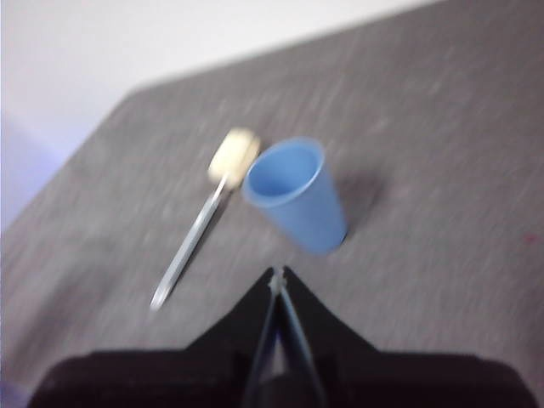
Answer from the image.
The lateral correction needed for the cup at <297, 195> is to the right.
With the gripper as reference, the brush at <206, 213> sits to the left.
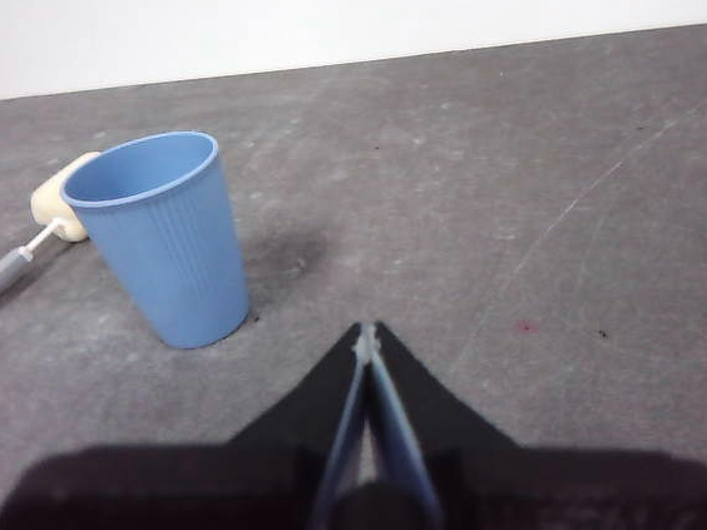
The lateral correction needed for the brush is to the left.
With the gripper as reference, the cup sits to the left.
